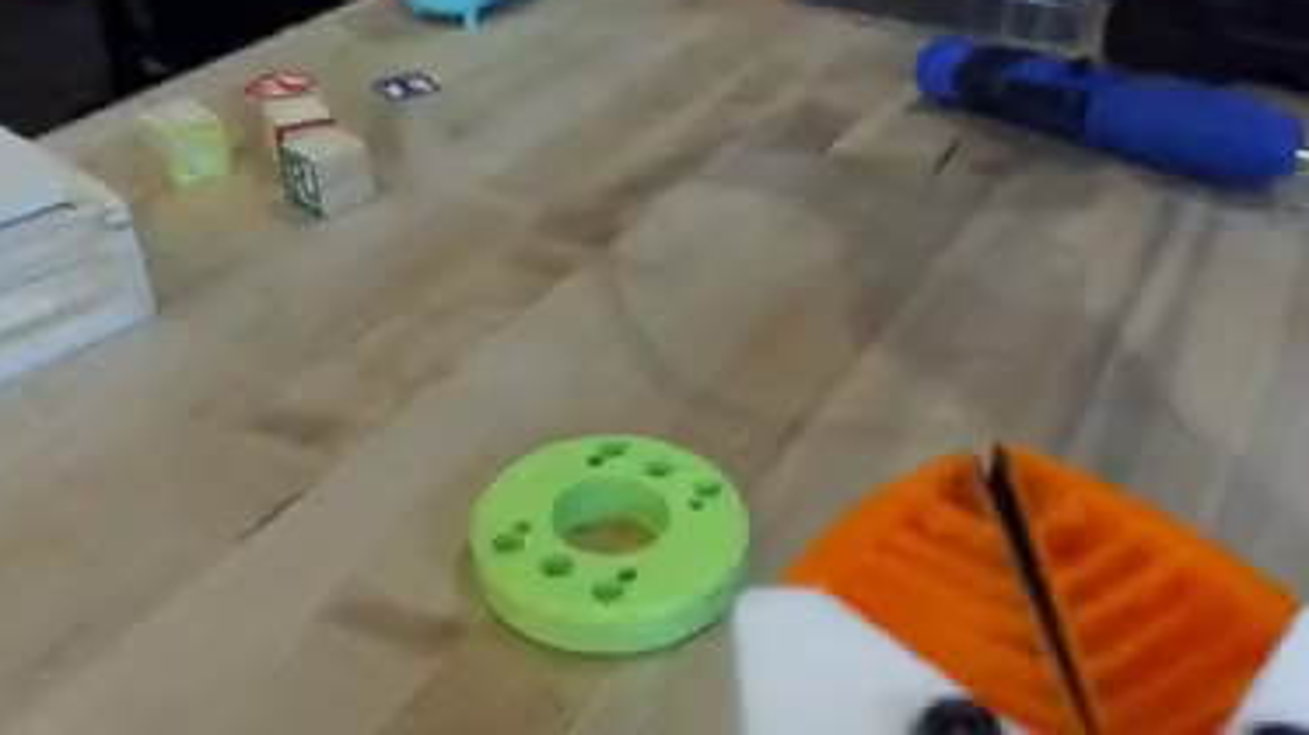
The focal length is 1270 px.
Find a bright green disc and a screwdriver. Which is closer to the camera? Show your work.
Bright green disc: at (610, 516), depth ≈ 42.8 cm
Screwdriver: at (1195, 131), depth ≈ 63.4 cm
Compare the depths: 42.8 < 63.4
Closer: bright green disc
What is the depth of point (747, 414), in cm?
48.5
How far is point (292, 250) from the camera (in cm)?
57.9
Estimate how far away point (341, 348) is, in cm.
51.7
